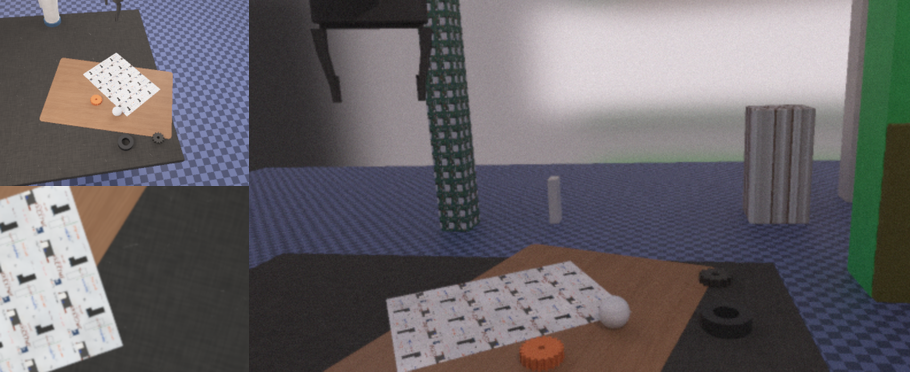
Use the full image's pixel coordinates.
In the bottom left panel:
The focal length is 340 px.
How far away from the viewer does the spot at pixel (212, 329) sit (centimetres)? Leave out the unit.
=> 43.4
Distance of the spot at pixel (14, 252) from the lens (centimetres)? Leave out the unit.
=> 39.2
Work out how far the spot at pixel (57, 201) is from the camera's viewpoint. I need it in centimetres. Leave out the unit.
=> 39.6
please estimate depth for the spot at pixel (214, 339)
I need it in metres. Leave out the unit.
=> 0.435
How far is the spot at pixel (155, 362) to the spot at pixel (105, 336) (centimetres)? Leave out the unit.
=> 7.0
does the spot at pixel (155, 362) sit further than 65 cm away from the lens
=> no
